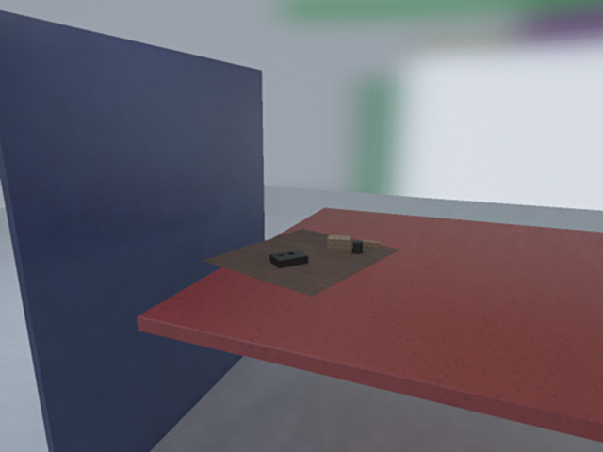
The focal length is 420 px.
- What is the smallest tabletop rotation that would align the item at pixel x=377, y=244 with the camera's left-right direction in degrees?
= 13
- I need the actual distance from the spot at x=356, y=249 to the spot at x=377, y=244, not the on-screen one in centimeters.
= 9.3
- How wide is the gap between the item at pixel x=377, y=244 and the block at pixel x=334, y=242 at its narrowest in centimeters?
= 5.1
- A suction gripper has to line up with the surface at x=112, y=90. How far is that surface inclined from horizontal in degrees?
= 90
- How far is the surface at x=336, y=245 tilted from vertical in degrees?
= 0
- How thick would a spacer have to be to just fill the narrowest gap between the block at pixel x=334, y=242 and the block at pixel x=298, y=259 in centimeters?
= 8.6
